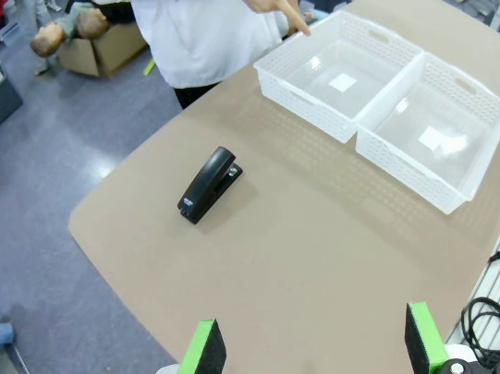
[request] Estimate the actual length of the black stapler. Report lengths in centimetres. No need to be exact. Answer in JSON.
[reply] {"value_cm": 12}
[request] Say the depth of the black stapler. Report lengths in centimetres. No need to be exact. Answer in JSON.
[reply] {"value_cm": 49}
